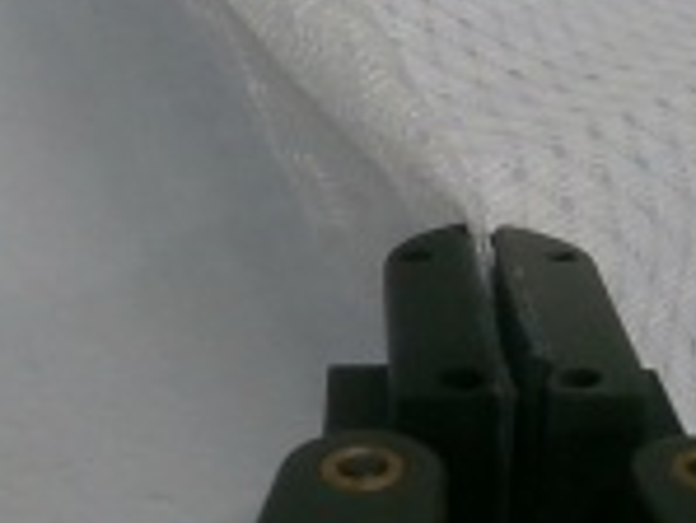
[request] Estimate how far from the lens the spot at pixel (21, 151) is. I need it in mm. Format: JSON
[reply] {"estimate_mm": 139}
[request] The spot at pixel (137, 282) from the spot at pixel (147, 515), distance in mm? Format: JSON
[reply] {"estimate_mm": 31}
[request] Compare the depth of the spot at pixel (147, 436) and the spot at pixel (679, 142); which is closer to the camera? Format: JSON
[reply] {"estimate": "spot at pixel (147, 436)"}
